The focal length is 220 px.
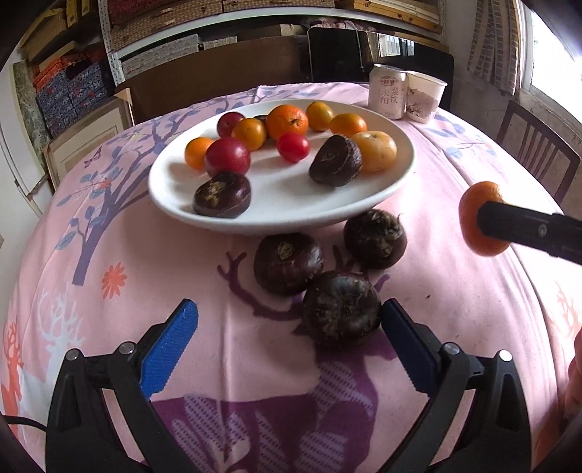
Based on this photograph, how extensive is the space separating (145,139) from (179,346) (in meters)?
0.385

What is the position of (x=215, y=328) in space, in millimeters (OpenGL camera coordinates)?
(-43, -53, -120)

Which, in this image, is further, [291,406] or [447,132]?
[447,132]

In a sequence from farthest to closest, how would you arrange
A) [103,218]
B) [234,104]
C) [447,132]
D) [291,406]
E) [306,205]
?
[234,104] > [447,132] > [103,218] > [306,205] > [291,406]

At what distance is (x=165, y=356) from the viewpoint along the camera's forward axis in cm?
7.2

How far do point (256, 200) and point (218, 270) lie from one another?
62 millimetres

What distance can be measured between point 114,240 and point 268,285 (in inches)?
6.55

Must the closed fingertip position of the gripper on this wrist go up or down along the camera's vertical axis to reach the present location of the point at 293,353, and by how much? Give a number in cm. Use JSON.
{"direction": "down", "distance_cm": 2.7}

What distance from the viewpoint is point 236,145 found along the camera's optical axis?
6.71 inches

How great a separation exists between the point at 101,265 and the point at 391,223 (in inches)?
9.40

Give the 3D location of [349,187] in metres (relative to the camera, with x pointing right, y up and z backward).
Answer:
(0.049, 0.042, -0.173)

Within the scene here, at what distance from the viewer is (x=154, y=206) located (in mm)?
192

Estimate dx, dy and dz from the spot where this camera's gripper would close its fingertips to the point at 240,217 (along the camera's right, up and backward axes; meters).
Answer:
(-0.034, 0.051, -0.027)

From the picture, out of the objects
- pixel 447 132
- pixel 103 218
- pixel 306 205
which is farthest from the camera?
pixel 447 132

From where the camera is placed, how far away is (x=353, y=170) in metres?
0.154

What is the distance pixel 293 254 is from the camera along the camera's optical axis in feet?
0.415

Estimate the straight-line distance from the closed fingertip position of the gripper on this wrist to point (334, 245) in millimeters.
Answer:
49

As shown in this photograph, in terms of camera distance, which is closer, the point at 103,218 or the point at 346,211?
the point at 346,211

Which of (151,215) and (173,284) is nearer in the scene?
(173,284)

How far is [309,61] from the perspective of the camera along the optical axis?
0.791 m

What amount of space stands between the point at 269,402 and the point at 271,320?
0.048m

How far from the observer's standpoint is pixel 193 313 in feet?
0.346

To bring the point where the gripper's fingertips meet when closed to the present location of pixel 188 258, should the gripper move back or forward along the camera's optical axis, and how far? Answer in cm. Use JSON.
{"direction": "forward", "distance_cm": 2.1}

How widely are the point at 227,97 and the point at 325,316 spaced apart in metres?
0.470

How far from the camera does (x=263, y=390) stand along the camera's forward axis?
3.82 inches

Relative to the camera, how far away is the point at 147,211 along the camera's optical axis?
18.9 cm

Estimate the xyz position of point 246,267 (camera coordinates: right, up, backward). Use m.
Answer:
(-0.028, -0.018, -0.145)
